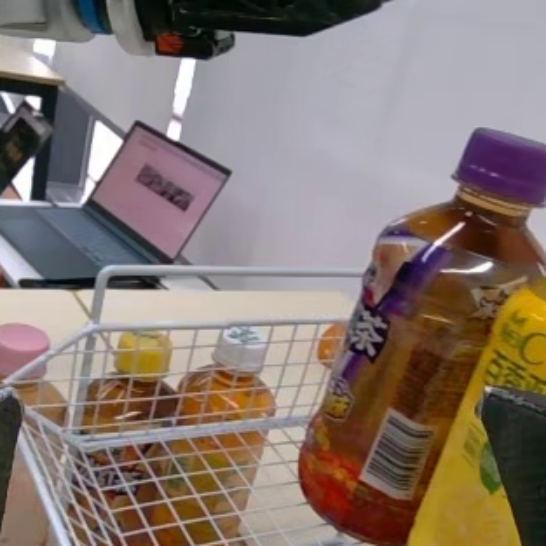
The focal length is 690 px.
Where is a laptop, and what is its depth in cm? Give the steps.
Position in the image: (159, 185)
Endpoints: (27, 260), (213, 162)
Size in the image = √((213 − 27)² + (260 − 162)²) = 210 px
Actual size ≈ 37.8 cm
Depth = focal length × actual size ÷ size in the image = 690 × 37.8 ÷ 210 = 124.2 cm
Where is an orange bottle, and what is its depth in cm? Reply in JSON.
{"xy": [16, 346], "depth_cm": 33.4}
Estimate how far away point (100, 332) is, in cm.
26.7
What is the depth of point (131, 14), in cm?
29.3
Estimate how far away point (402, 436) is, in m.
0.250
